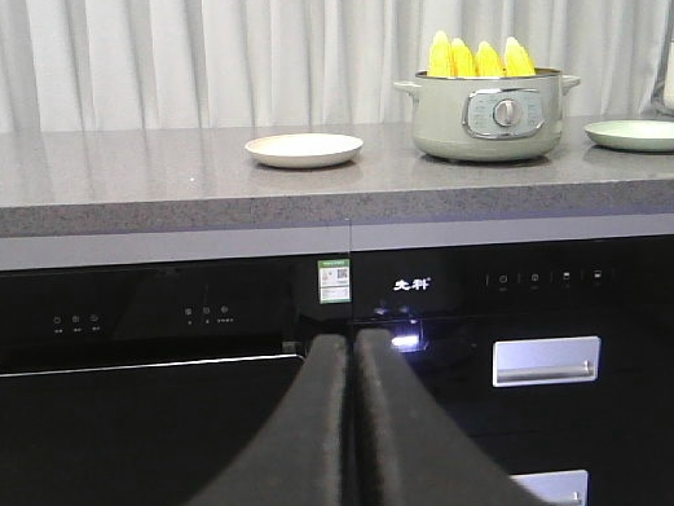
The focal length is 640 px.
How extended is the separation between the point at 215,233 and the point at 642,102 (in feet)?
3.639

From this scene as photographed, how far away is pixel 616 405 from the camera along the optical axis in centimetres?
101.1

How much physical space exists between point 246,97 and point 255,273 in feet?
2.136

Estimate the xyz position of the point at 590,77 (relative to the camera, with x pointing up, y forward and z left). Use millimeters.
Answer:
(405, 1460, -583)

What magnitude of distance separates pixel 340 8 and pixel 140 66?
17.87 inches

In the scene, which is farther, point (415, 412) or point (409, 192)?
point (409, 192)

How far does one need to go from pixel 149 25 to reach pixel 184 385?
2.705 ft

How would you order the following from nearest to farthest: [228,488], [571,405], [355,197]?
[228,488] → [355,197] → [571,405]

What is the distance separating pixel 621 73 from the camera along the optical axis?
4.767 ft

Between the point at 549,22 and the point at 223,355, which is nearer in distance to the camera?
the point at 223,355

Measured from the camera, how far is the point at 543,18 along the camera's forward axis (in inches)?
55.44

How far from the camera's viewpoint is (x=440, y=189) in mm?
862

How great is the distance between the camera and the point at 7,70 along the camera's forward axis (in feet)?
4.575

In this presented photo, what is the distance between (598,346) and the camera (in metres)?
0.973

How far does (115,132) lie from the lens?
1394 mm

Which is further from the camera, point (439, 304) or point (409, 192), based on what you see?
point (439, 304)

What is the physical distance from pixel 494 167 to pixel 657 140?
0.905 feet

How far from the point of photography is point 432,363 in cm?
96.1

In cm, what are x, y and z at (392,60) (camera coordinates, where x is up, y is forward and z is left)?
(42.3, 139.1, -12.2)

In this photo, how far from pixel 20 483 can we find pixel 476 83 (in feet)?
2.866

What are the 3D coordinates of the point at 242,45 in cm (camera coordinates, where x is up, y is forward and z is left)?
(45.0, 138.4, 20.5)

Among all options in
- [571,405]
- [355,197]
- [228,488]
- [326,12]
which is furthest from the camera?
[326,12]

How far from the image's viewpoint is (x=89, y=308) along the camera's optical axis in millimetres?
892
